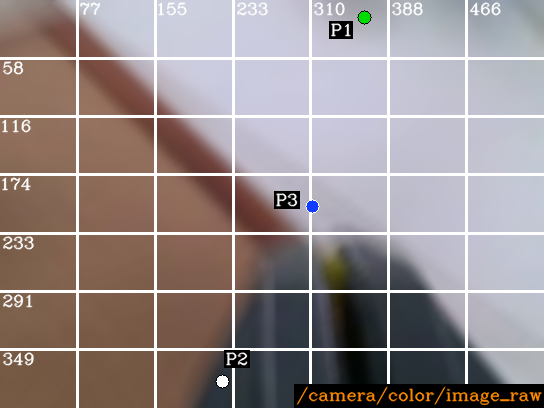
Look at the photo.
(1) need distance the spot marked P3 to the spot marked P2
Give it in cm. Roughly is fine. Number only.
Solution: 22
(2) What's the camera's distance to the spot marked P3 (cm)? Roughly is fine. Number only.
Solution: 28
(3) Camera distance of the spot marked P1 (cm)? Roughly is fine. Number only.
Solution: 39
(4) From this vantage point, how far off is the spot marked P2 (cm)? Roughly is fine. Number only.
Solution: 6
